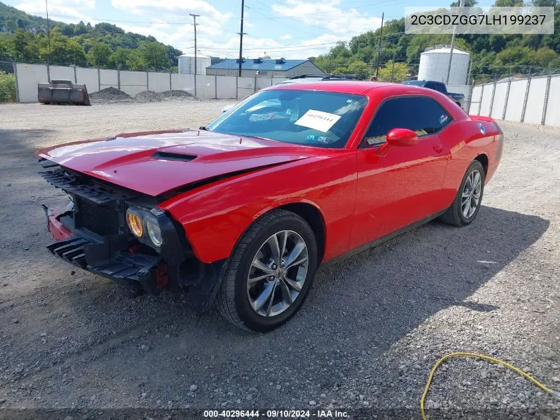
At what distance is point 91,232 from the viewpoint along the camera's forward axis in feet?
9.95

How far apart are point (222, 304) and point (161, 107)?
25.9 meters

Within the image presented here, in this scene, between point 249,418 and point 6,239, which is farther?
point 6,239

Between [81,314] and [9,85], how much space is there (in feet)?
95.7

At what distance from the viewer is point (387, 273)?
4024mm

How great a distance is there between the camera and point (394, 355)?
283 cm

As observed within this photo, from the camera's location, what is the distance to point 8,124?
14.4m

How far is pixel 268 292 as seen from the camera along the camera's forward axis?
2975 mm

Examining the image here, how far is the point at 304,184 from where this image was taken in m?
3.02

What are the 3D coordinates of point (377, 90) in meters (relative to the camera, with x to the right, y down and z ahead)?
(0.85, -1.05, 3.92)

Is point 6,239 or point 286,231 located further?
point 6,239

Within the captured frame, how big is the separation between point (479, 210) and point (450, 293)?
105 inches

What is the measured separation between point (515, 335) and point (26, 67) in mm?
31980

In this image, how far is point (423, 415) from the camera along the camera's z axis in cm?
234

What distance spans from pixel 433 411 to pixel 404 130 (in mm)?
2054

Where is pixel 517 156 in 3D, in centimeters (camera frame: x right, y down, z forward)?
(589, -132, 1106)

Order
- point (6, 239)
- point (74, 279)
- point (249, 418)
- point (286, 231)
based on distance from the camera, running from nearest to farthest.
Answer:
point (249, 418) < point (286, 231) < point (74, 279) < point (6, 239)

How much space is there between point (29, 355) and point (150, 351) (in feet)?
2.32

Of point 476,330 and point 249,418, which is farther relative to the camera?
point 476,330

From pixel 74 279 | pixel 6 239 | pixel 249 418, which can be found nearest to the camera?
pixel 249 418

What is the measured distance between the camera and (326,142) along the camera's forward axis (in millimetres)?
3487

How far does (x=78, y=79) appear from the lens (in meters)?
32.3

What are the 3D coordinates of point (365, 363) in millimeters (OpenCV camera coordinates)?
(528, 942, 2745)
